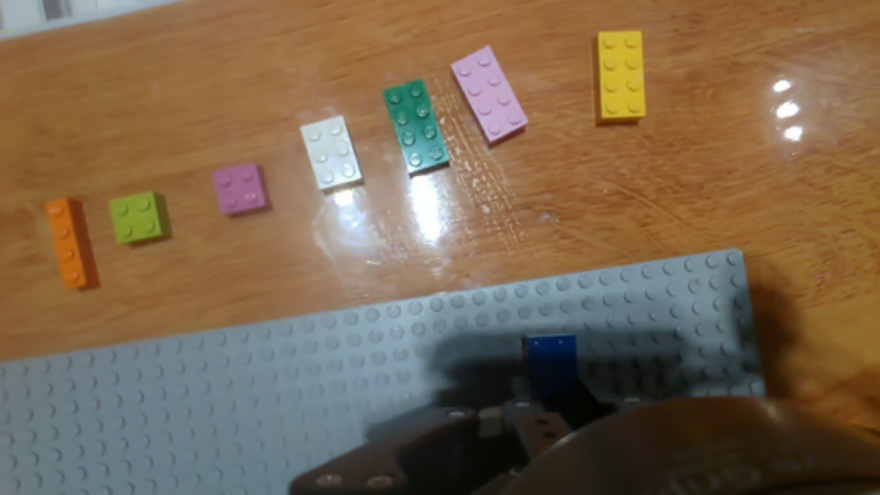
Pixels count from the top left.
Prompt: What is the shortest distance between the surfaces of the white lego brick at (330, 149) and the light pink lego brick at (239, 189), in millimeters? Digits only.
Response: 18

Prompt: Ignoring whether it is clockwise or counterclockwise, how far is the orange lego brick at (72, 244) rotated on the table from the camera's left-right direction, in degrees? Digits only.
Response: 76

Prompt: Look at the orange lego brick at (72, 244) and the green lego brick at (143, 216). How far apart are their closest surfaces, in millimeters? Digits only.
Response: 12

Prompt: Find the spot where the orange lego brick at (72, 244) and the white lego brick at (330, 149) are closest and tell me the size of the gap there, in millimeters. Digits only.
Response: 84

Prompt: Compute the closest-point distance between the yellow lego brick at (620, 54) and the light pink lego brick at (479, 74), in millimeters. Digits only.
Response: 27

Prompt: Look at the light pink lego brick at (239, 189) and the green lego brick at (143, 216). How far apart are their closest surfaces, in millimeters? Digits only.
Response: 20

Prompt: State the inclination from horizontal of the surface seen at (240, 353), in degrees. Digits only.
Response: 1

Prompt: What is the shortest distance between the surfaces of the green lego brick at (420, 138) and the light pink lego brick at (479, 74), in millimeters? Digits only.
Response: 12

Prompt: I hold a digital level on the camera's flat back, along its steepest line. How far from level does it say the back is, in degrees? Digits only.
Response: 3

